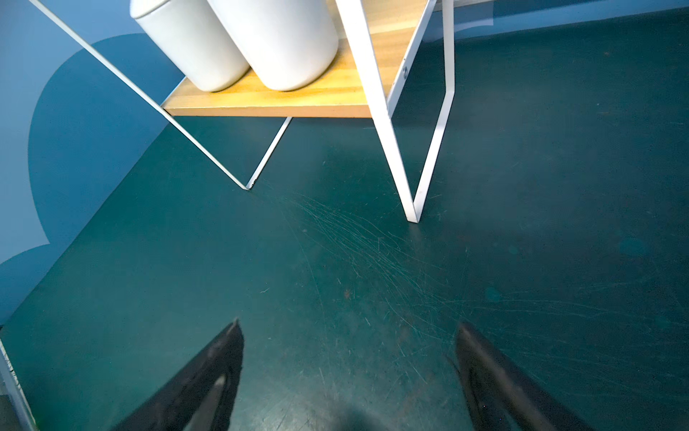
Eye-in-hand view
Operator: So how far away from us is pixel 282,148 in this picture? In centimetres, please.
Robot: 44.5 cm.
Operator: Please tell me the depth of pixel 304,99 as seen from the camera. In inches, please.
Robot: Somewhere near 7.9 in.
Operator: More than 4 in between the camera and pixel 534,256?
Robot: Yes.
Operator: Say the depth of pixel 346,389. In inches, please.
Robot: The depth is 9.0 in.
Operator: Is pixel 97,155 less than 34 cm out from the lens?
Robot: No.
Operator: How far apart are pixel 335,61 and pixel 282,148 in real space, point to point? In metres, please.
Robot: Best guess: 0.257 m.
